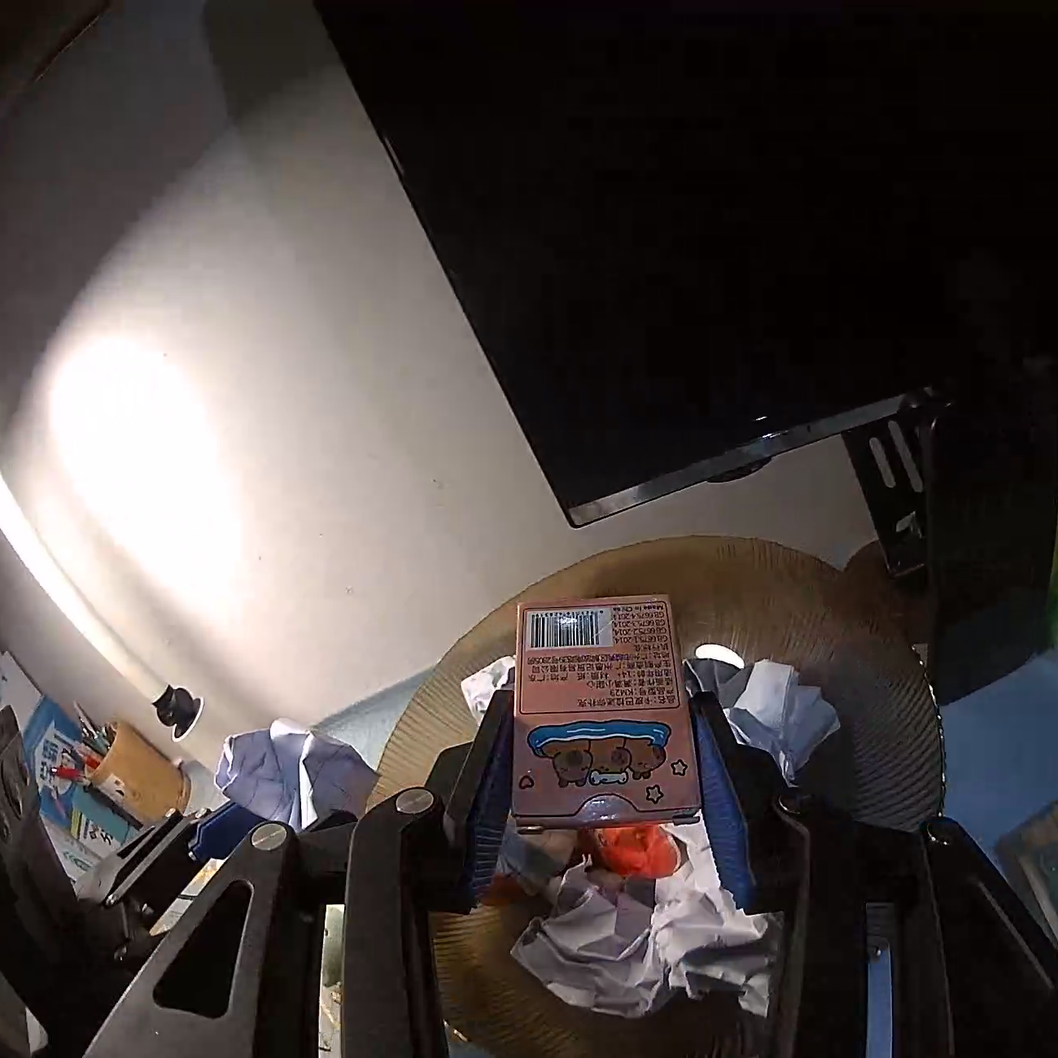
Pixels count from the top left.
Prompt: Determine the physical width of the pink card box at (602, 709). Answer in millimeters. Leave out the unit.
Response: 40

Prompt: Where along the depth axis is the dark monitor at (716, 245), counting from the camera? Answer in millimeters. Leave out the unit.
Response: 112

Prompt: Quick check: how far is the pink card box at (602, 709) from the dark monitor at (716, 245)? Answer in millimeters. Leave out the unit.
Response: 124

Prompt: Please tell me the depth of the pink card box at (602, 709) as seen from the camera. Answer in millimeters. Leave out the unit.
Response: 110

